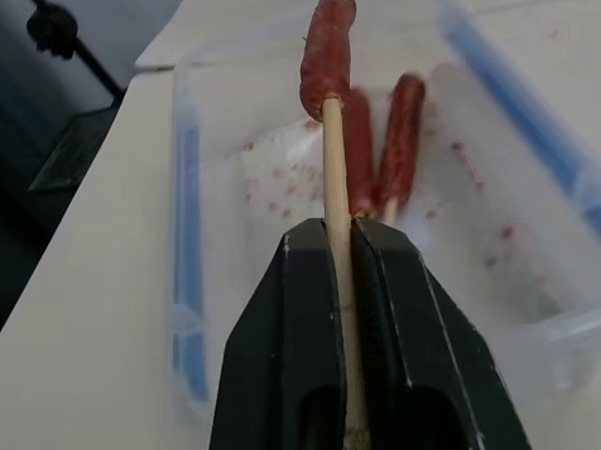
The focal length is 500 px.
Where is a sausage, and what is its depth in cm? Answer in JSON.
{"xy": [325, 37], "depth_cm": 15.0}
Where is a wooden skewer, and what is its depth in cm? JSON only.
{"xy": [335, 183], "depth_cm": 10.5}
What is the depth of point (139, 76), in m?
0.48
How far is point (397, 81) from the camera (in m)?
0.32
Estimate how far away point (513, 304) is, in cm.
19.5
